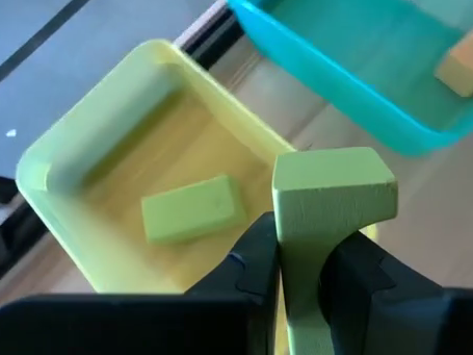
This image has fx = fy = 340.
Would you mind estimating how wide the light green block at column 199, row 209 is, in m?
0.033 metres

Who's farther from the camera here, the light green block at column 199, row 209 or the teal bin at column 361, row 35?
the teal bin

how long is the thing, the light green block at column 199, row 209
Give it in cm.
6.3 centimetres

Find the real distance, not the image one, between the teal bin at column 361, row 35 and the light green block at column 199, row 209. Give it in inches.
7.2 inches

